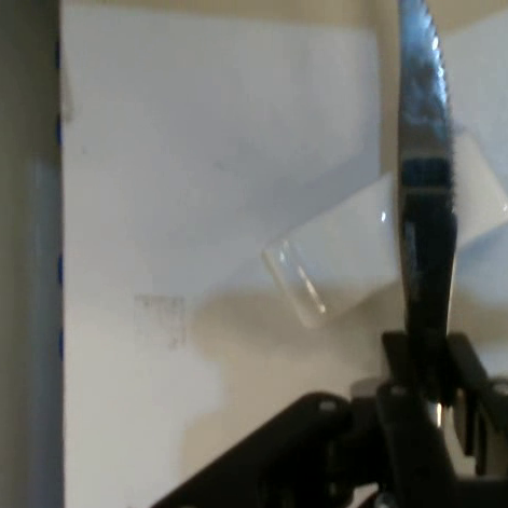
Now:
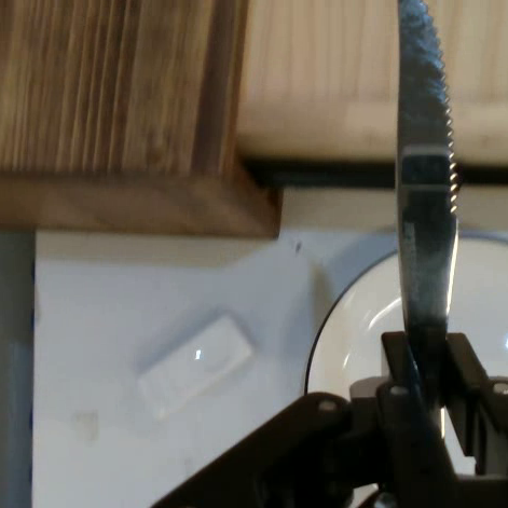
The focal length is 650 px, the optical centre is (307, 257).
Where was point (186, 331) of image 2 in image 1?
[357, 164]
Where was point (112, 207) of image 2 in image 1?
out of view
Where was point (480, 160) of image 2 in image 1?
out of view
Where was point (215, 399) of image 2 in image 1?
hidden
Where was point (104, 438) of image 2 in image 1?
[196, 348]
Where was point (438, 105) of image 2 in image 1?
moved
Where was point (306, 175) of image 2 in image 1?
out of view
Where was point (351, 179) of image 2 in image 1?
out of view
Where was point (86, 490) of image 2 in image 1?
[164, 434]
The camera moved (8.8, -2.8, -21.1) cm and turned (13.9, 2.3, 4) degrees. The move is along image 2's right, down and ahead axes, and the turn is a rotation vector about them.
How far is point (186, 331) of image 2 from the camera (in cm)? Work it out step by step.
Same point in image 1: (357, 164)
Lens distortion: small
With the camera's turn undone = (357, 164) rotated by (-13.9, -2.3, -4) degrees = (329, 320)
Shift in x = 329 − 186 = 143 px
Pixels from centre = 329 − 307 = 22 px
Depth = (focal length × move right − pixels from centre × move ahead) / shift = (650 × 8.8 − 22 × (-21.1)) / 143 = (5720 − (-464.2)) / 143 = 6184.2 / 143 = 43.2 cm
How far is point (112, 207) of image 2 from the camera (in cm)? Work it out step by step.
Same point in image 1: out of view, so can't triangulate
Depth by eye ≈ 37.9 cm
